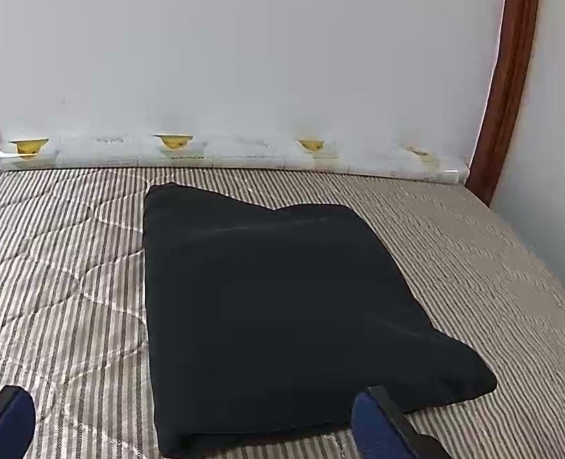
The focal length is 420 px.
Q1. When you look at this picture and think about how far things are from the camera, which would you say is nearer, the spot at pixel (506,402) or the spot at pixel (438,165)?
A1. The spot at pixel (506,402)

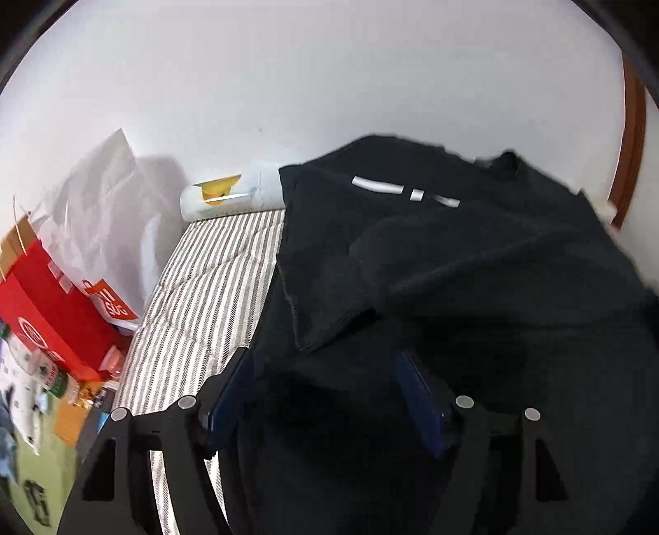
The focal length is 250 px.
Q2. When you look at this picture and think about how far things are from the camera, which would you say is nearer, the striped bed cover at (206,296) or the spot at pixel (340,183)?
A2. The striped bed cover at (206,296)

